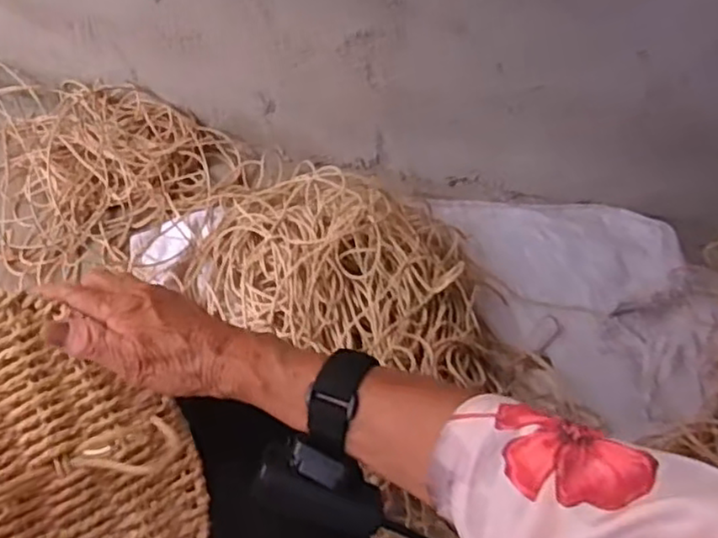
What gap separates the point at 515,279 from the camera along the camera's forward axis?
51.48 inches

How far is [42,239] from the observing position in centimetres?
110.4

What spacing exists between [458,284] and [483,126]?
0.30 m

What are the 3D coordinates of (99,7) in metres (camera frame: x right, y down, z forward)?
(-0.449, -0.459, 1.067)

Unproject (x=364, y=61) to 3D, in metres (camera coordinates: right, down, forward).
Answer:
(0.008, -0.348, 1.113)

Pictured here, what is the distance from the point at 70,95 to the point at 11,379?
0.99 metres

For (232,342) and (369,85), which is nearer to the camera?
(232,342)

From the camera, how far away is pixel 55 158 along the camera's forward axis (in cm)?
118.1

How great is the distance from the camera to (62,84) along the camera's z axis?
1.21 m

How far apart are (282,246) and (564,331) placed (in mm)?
497

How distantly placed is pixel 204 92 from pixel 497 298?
0.65 meters

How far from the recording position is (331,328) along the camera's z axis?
102.9cm

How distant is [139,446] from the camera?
0.41 m

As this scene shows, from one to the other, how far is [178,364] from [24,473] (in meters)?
0.11

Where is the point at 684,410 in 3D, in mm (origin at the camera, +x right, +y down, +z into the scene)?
(445, 194, 1081)

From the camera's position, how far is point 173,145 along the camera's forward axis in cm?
123.3

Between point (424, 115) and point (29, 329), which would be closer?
point (29, 329)

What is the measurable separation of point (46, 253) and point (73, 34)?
409mm

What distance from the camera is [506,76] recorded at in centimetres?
114.6

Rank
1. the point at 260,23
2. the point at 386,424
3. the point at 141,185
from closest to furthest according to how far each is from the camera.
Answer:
1. the point at 386,424
2. the point at 260,23
3. the point at 141,185

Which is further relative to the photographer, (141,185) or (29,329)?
(141,185)

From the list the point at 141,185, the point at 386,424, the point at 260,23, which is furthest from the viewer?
the point at 141,185

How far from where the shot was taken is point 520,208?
51.58 inches
